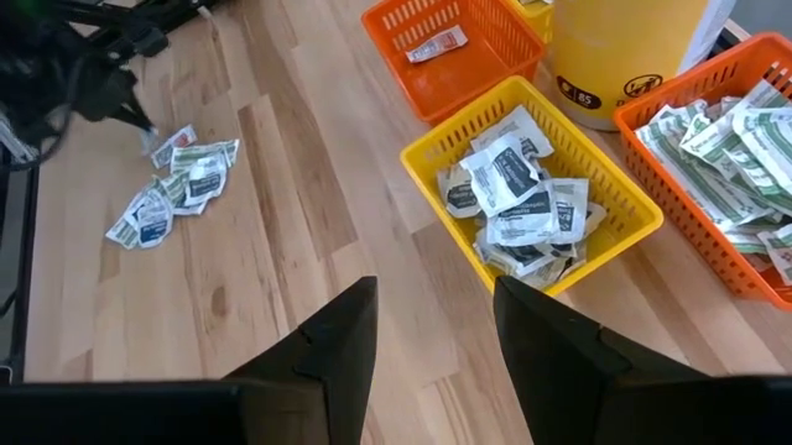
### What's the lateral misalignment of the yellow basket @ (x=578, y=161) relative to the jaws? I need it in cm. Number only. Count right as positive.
+11.7

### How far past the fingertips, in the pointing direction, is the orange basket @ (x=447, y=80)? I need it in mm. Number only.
325

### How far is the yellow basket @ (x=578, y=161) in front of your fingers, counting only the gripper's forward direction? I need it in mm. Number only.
193

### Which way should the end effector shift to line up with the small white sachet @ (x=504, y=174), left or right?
right

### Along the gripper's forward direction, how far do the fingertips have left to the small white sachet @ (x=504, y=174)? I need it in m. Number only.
0.195

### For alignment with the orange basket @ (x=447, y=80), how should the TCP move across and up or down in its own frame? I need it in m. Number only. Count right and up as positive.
(+0.034, +0.049)

